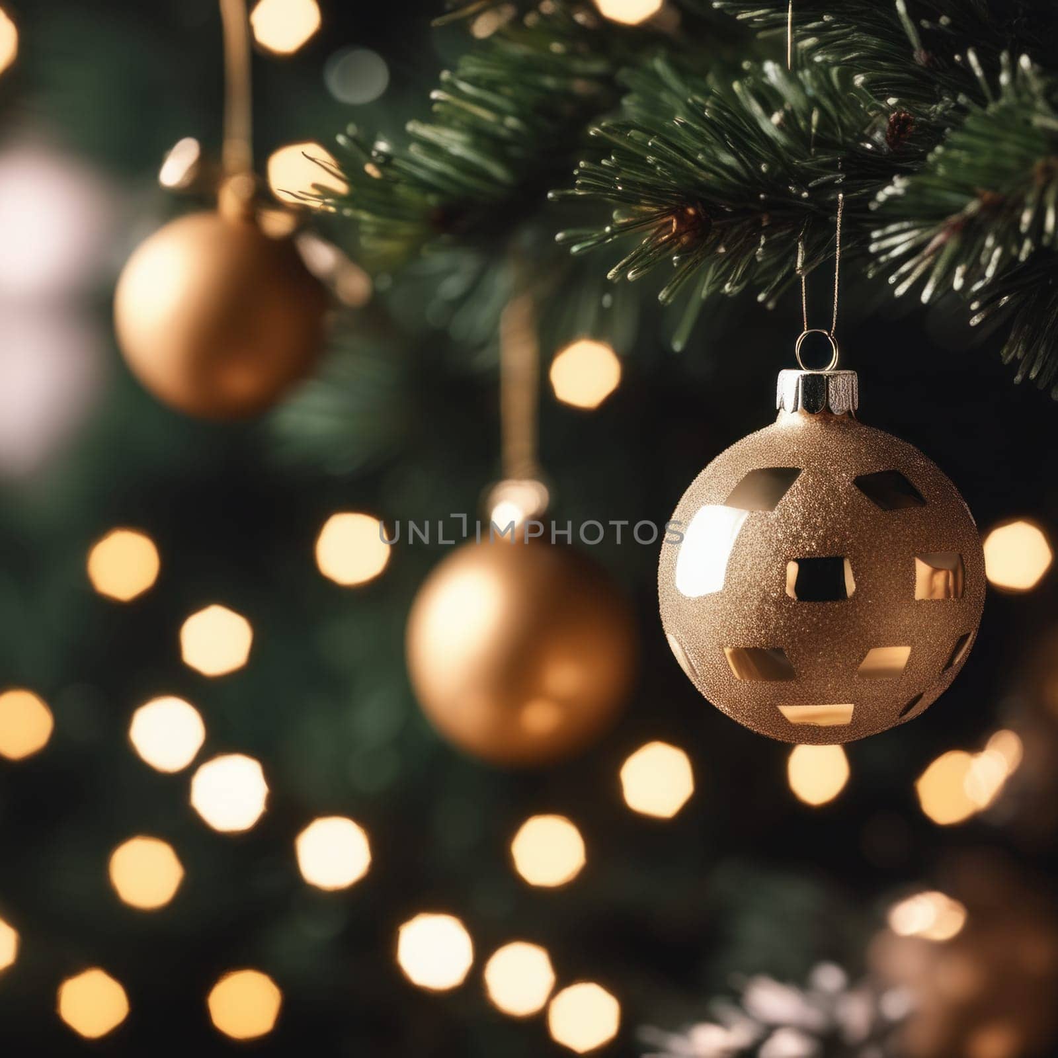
Input: From where this photo was taken, how far away is the gold ornament cap at pixel (818, 391), in centimeters?
Output: 32.8cm
Input: How long is the gold ornament cap at pixel (818, 391) in reality, in centimeters?
Output: 1.7cm
Input: Which one is closer to the lens, the hanging string at pixel (518, 389) or the pine branch at pixel (740, 174), in this image?
Output: the pine branch
Input: How far is the hanging string at pixel (518, 389) away from the pine branch at pixel (740, 174), in centimeters?
Output: 21.5cm
